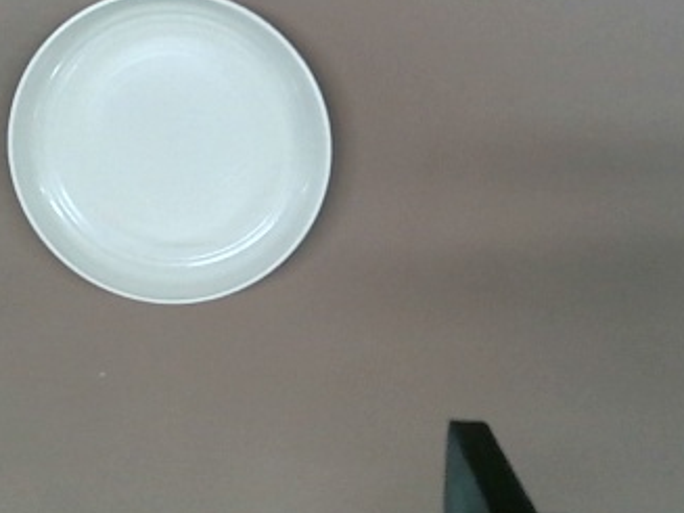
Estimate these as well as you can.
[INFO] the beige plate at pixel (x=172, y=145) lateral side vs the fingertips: left
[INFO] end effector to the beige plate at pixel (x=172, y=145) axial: 35.8 centimetres
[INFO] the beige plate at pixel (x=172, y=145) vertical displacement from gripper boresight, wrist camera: up by 1.7 centimetres
